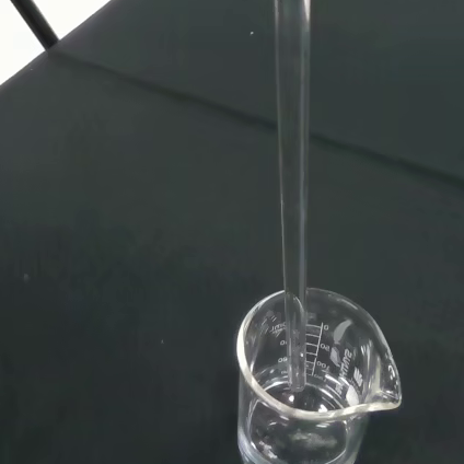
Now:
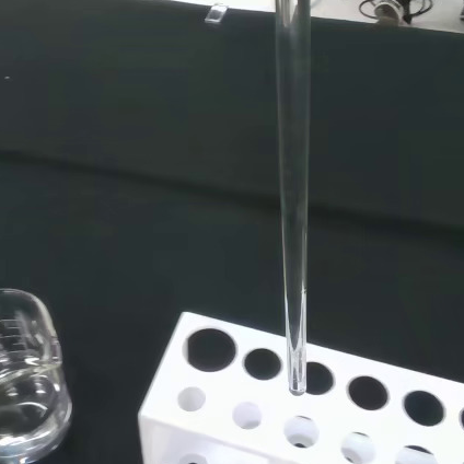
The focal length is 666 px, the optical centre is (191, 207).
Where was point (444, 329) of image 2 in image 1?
out of view
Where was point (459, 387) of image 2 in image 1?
out of view
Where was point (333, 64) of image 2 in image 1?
out of view
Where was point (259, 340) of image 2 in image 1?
out of view
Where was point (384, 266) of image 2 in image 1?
out of view
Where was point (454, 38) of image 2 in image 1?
out of view
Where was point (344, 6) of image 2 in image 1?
out of view
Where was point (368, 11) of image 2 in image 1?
out of view
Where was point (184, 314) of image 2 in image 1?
out of view
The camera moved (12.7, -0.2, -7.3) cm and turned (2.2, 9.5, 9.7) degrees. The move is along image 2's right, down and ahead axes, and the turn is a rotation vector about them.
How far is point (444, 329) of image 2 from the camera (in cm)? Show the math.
In image 1: out of view, so can't triangulate
Depth by eye ≈ 49.6 cm
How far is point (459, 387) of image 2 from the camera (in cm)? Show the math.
In image 1: out of view, so can't triangulate
Depth by eye ≈ 36.4 cm
